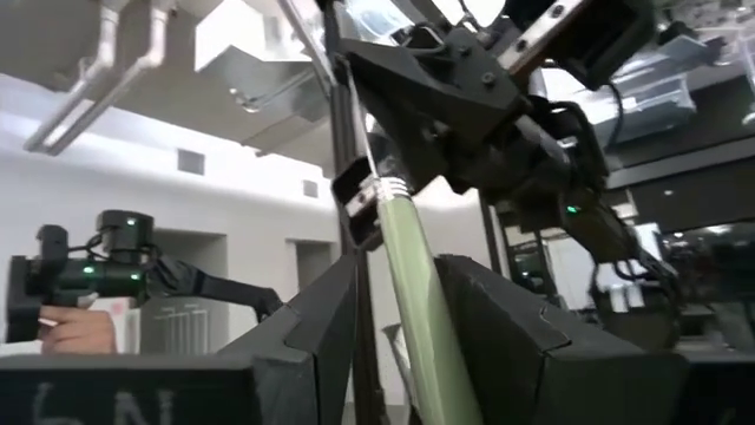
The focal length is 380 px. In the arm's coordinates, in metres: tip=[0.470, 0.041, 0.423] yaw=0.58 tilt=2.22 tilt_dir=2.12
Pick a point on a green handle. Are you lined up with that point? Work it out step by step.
Green handle: pixel (412, 294)
Where the gripper would land, going straight down: (411, 273)
Gap right in the picture ≈ 0.000 m
Gap up in the picture ≈ -0.007 m
Picture right, in the arm's axes = (cos(yaw), sin(yaw)) = (cos(0.58), sin(0.58)) = (0.836, 0.548)
Picture up, in the arm's axes = (-sin(yaw), cos(yaw)) = (-0.548, 0.836)
Move = gap right × picture right + gap up × picture up = 0.000 × (0.836, 0.548) + (-0.007) × (-0.548, 0.836) = (0.004, -0.006) m
New position = tip + move = (0.470, 0.041) + (0.004, -0.006) = (0.474, 0.035) m
Distance to move = √(0.004² + (-0.006)²) = 0.007 m
Lined up (within 0.02 m)? 0.007 < 0.02, so yes
